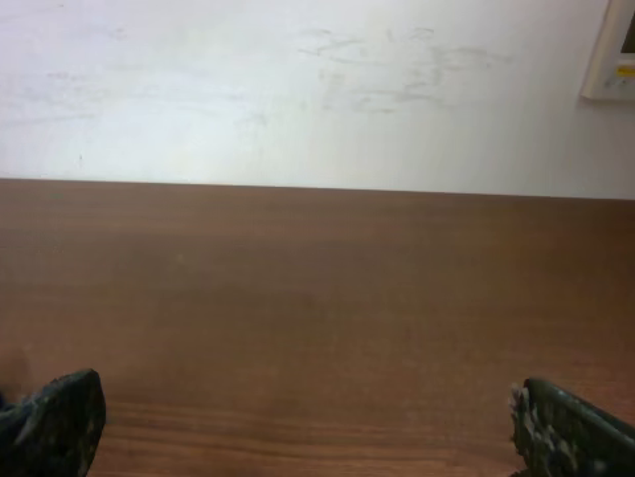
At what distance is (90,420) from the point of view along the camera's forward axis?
89mm

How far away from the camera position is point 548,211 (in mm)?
584

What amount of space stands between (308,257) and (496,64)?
346mm

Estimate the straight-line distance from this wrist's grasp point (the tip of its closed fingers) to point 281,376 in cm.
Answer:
23.4

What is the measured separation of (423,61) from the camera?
542 mm

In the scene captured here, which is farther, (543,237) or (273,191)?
(273,191)

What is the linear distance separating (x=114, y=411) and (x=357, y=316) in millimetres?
202

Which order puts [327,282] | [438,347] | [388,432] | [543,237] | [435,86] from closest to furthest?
[388,432]
[438,347]
[327,282]
[543,237]
[435,86]

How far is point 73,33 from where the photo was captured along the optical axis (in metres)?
0.533

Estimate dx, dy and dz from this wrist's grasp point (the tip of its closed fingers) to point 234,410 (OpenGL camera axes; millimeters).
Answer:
(-55, -82, -196)

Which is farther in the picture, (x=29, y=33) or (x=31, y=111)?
(x=31, y=111)

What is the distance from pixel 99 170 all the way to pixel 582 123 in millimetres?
679

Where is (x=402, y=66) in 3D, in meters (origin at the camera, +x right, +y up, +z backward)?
(0.109, 0.218, -0.546)

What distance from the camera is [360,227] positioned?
1.722ft

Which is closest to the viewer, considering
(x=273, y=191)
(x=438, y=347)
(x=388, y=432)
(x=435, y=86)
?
(x=388, y=432)

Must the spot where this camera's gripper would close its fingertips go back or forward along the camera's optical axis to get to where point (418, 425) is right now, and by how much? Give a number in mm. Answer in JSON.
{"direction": "forward", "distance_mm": 190}

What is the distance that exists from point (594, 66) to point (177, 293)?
1.841 ft

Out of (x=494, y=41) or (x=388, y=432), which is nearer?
(x=388, y=432)

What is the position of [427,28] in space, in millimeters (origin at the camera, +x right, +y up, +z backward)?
(135, 257, -524)

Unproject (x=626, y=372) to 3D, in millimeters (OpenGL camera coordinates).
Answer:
(239, -104, -331)

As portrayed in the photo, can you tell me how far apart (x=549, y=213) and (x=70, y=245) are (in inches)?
23.39

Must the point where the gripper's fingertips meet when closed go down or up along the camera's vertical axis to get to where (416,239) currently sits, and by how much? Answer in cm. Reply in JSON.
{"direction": "up", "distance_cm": 3.4}

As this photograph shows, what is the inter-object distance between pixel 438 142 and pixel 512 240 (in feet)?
0.562

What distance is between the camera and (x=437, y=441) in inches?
10.82

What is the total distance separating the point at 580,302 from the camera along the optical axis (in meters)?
0.407

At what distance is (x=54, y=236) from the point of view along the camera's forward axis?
484mm

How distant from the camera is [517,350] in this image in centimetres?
34.9
